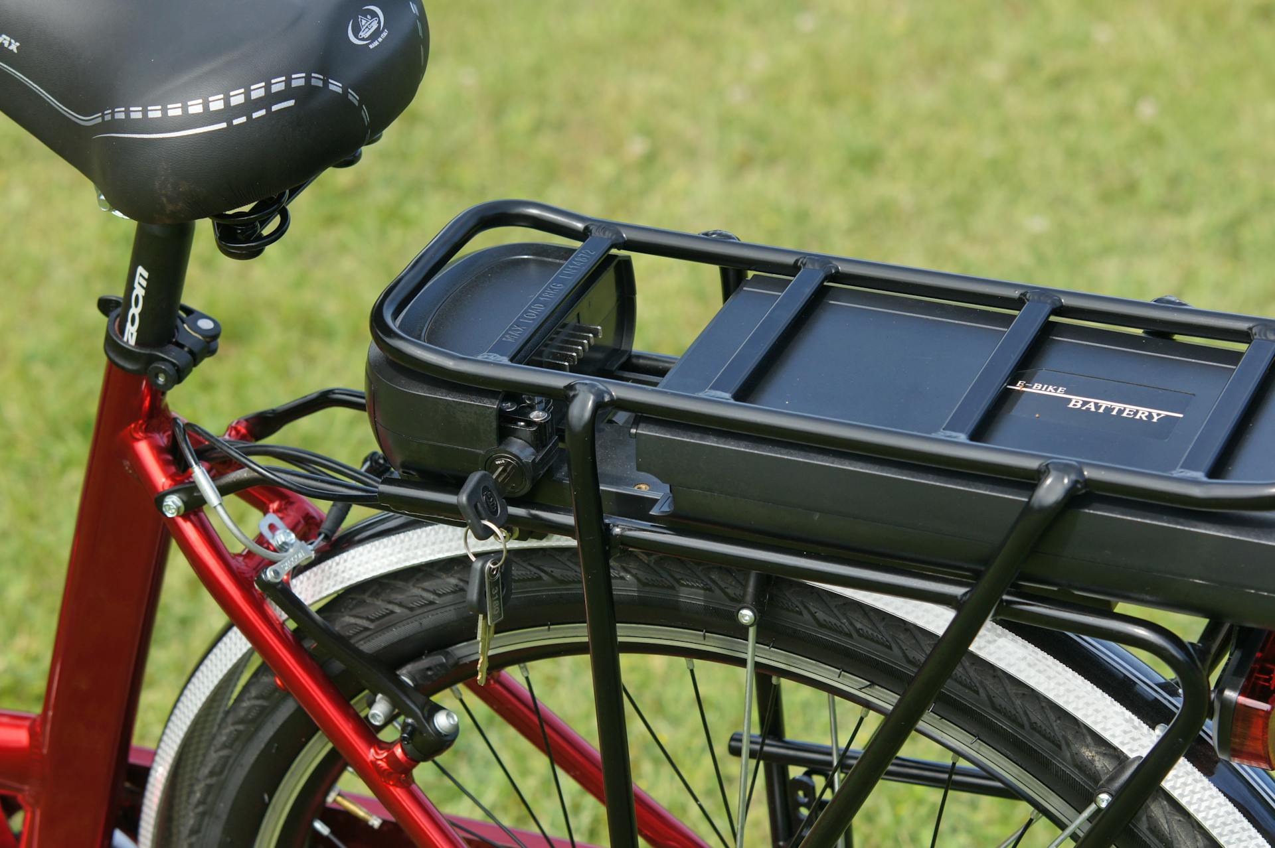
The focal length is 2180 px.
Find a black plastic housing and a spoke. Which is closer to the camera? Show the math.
Black plastic housing: at (473, 330), depth ≈ 94.3 cm
Spoke: at (710, 744), depth ≈ 104.3 cm
Comparison: 94.3 < 104.3
Closer to the camera: black plastic housing
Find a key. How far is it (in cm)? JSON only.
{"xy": [489, 601], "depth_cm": 87.6}
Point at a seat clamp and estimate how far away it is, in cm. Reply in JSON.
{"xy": [166, 355], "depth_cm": 97.5}
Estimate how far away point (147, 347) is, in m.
0.979
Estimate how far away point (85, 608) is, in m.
1.047
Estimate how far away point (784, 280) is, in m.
0.954
